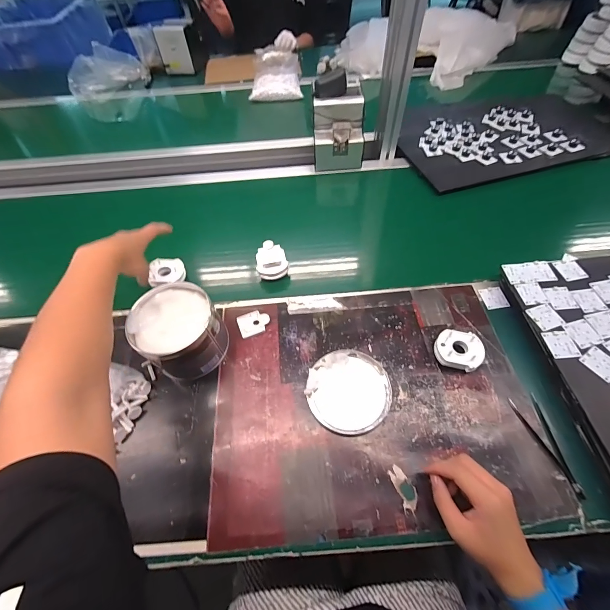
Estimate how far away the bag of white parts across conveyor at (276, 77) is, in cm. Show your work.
Opposite edges: (272, 46), (272, 102)
Actual size parallel to the image plane ≈ 20.5 cm
Size in pixels = 102 - 46 = 56 px
Focal length ≈ 310 px
Distance from the camera = focal length · actual size / size in pixels = 310 · 20.5 / 56 = 113.5 cm
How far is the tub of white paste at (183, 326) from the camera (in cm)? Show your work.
Opposite edges: (143, 294), (217, 368)
Actual size parallel to the image plane ≈ 17.1 cm
Size in pixels = √((217 - 143)² + (368 - 294)²) = 105 px
Distance from the camera = focal length · actual size / size in pixels = 310 · 17.1 / 105 = 50.5 cm
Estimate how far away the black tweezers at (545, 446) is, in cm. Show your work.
Opposite edges: (509, 398), (584, 499)
Actual size parallel to the image plane ≈ 17.7 cm
Size in pixels = √((584 - 509)² + (499 - 398)²) = 126 px
Distance from the camera = focal length · actual size / size in pixels = 310 · 17.7 / 126 = 43.5 cm
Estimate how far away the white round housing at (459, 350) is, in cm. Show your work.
Opposite edges: (433, 350), (485, 350)
Actual size parallel to the image plane ≈ 8.4 cm
Size in pixels = 485 - 433 = 52 px
Distance from the camera = focal length · actual size / size in pixels = 310 · 8.4 / 52 = 50.1 cm
